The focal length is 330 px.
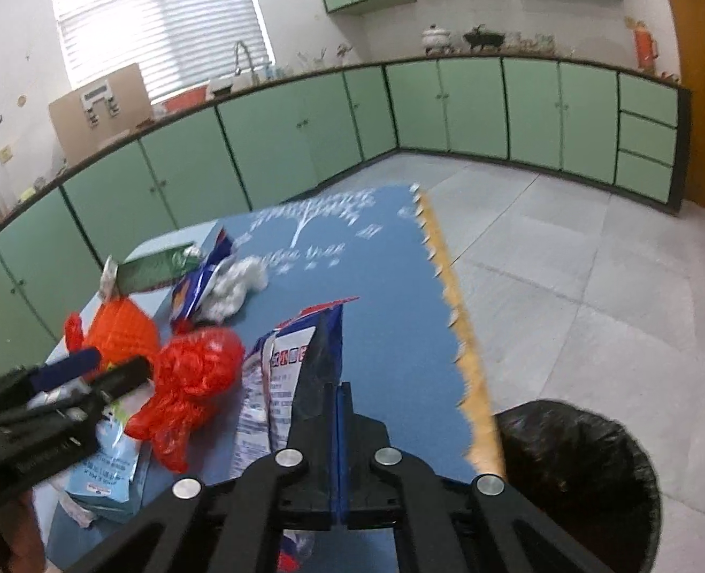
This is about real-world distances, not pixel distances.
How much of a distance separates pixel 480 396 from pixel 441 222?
4.370 feet

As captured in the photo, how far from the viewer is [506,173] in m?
1.842

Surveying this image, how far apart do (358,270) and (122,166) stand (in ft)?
4.896

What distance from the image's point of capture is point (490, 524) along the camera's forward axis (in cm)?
5.0

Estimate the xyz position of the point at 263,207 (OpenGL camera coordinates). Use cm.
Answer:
(-51.3, 46.9, -184.2)

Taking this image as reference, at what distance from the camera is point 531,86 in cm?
147.3

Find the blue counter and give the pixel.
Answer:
(389, 329)

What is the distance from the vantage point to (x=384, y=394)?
211 millimetres

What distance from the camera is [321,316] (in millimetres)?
123

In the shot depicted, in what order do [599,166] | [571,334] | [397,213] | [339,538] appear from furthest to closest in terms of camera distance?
1. [599,166]
2. [571,334]
3. [397,213]
4. [339,538]

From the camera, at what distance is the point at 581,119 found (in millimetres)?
1365

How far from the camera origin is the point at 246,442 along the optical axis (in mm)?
146

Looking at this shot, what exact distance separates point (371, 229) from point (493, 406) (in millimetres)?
559

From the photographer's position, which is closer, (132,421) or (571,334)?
(132,421)

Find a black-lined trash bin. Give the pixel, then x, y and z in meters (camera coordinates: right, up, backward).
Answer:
(581, 479), at (0.335, -0.265, -0.323)

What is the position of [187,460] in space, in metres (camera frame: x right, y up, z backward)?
(-0.115, -0.122, -0.186)

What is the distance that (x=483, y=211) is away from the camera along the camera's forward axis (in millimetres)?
1477

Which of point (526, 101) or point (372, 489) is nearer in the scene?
point (372, 489)

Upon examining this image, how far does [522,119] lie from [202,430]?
86.49 inches
